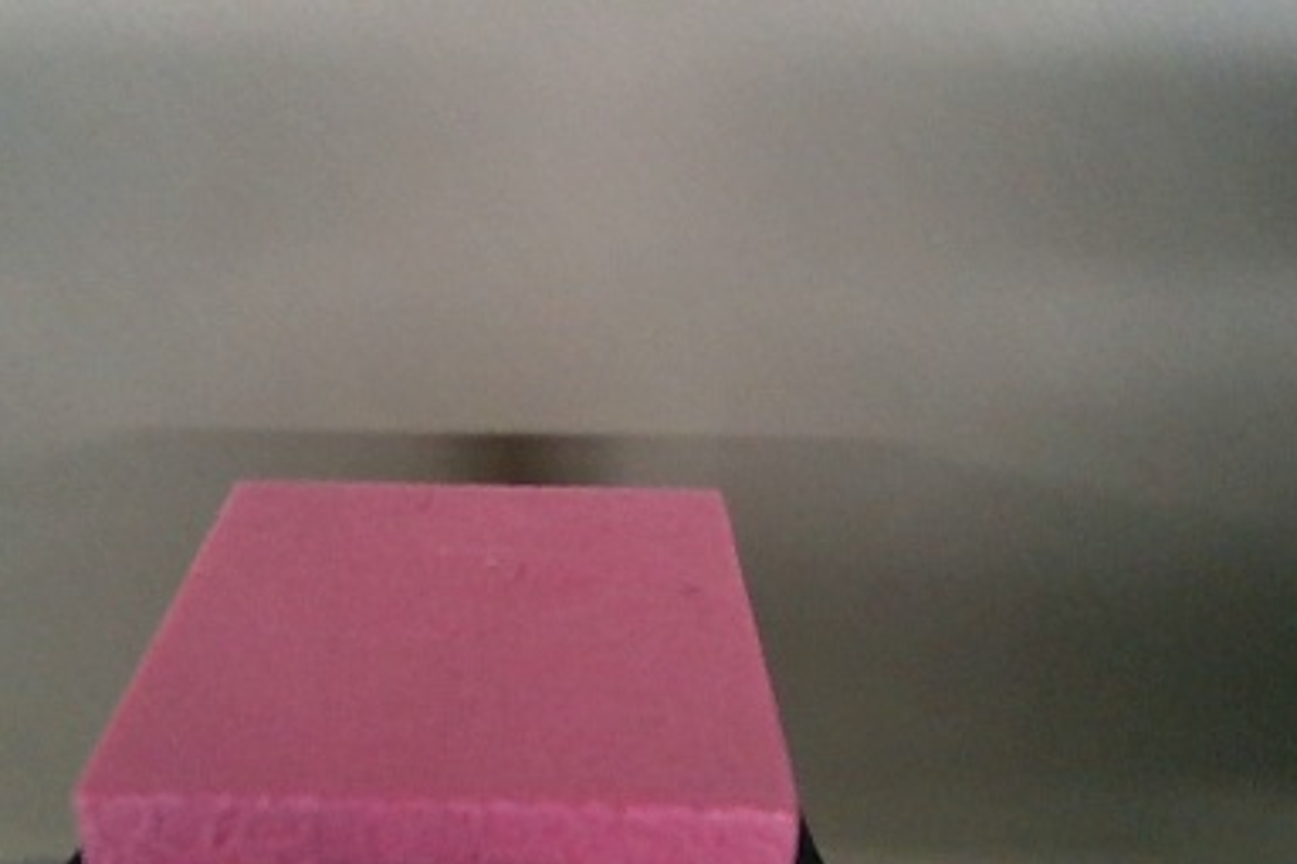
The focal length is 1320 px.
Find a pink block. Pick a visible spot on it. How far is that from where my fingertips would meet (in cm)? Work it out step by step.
Where the fingertips would meet: pixel (470, 836), depth ≈ 16.4 cm
Pink block: pixel (441, 801), depth ≈ 10.8 cm
Forward = object depth − fingertip depth = 10.8 − 16.4 = -5.6 cm
Right of the fingertips ≈ 0.1 cm
Down from the fingertips ≈ -2.4 cm
Total distance = √(forward² + right² + down²) = √((-5.6)² + 0.1² + (-2.4)²) = 6.1 cm
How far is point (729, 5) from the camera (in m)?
0.17
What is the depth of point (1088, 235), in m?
0.18
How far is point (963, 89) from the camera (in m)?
0.18
